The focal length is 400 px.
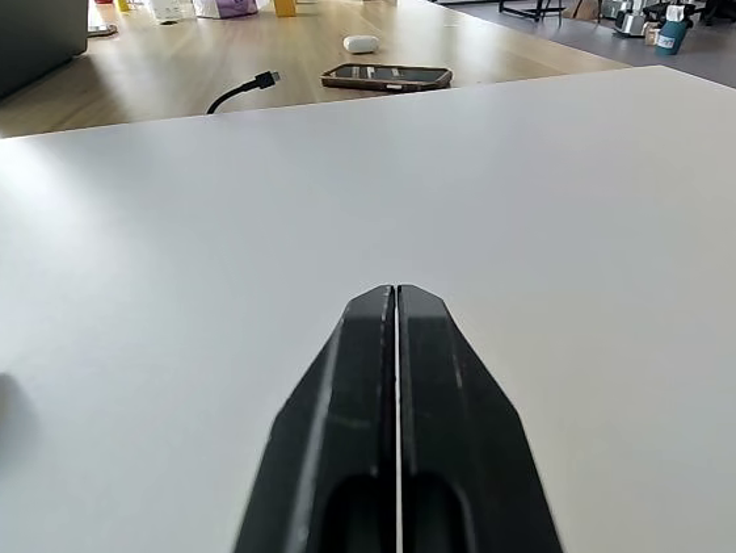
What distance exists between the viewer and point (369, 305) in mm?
85

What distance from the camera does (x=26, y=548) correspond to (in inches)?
4.01

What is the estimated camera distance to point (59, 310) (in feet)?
0.571

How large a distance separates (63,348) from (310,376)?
13.8cm

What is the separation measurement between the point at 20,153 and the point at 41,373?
26.9 centimetres

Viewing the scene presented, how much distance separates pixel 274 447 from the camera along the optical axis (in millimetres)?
61

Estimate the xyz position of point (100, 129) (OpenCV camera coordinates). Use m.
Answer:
(-0.230, -0.126, 0.357)

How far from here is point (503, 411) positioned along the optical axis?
2.43 inches

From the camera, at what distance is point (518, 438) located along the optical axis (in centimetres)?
5.9

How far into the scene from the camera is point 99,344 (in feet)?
0.515

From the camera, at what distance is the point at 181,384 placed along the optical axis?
0.459ft

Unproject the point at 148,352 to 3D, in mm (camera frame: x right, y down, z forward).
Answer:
(-82, 29, 153)

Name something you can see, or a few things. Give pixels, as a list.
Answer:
- dark phone [387, 75]
- wooden table [223, 72]
